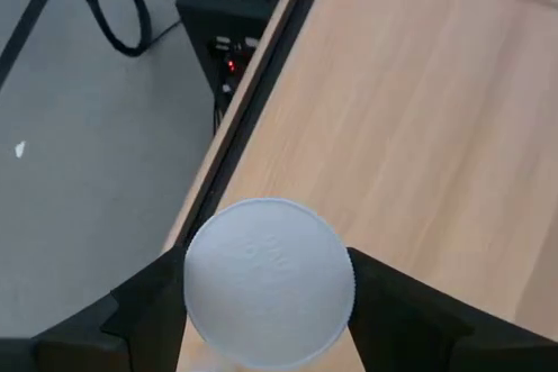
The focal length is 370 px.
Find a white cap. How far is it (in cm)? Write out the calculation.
Position in the image: (206, 241)
Opposite edges: (269, 198), (269, 369)
Size in the image = 369 - 198 = 171 px
Real size ~ 4.3 cm
Depth = focal length * real size / size in the image = 370 * 4.3 / 171 = 9.3 cm
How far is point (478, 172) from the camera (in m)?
0.227
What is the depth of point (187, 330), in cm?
23.7
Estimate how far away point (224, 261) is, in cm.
9.2
